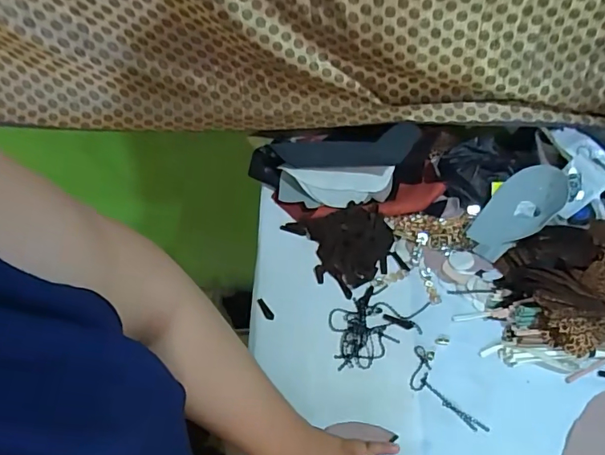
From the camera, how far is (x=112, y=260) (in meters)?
0.335

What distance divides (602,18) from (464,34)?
19.1cm

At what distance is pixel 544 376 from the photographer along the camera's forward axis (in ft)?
2.067

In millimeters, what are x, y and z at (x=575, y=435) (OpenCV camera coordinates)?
(361, 273, 594)

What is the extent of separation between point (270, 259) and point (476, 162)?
35.2 centimetres

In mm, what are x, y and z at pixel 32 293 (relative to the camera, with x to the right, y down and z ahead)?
(-128, 32, 232)

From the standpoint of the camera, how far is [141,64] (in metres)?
0.850

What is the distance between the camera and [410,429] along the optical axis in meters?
0.589

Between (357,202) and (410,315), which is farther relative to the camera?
(357,202)

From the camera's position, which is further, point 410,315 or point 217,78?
point 217,78

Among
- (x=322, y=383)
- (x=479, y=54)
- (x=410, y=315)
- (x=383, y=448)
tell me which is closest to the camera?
(x=383, y=448)

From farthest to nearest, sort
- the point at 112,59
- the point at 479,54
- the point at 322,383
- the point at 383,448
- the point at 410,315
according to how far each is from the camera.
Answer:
the point at 112,59 → the point at 479,54 → the point at 410,315 → the point at 322,383 → the point at 383,448

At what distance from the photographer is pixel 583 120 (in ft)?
2.642

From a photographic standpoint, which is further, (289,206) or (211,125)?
(211,125)

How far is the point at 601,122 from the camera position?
0.809 metres

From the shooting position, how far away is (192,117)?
0.892 metres

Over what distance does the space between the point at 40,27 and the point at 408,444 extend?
83.3 centimetres

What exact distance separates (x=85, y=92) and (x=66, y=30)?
0.110 m

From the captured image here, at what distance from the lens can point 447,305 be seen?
0.688m

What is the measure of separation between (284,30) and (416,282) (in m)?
0.440

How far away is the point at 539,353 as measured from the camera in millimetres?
635

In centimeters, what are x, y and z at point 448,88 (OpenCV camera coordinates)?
(25.6, -24.0, 84.5)

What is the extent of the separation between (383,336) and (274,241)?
0.734 feet
